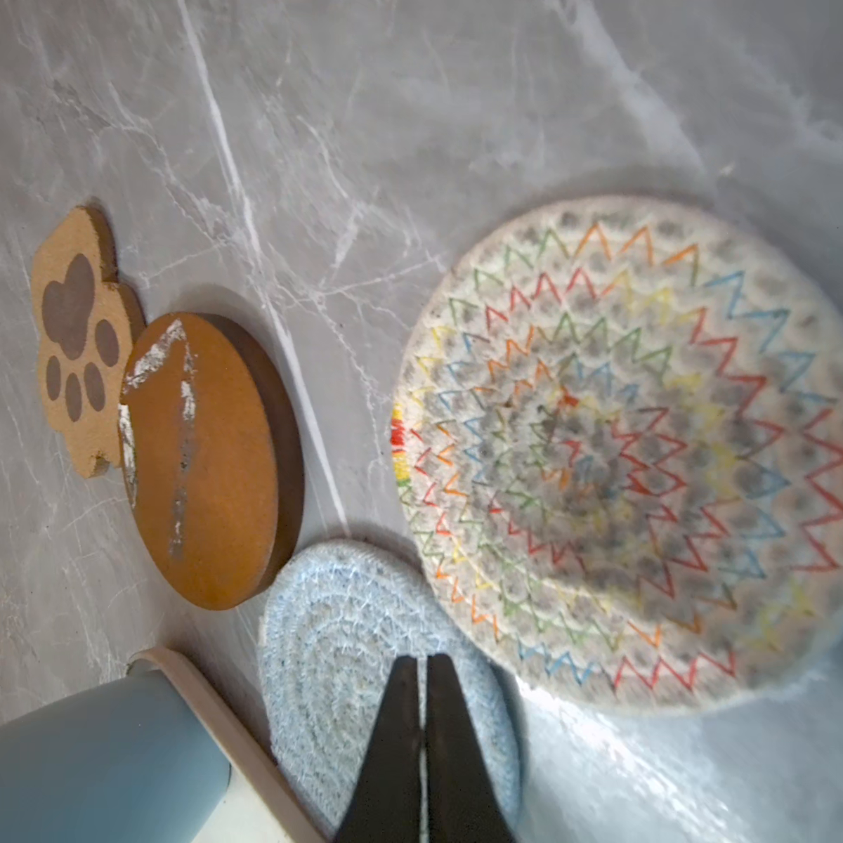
My fingers vs the wooden disc seen at <210, 443>: how far apart, left to right?
(A) 8 centimeters right
(B) 8 centimeters left
Answer: B
How far to go forward till I'm level with the wooden disc seen at <210, 443>?
(A) 16 centimeters
(B) 9 centimeters
Answer: B
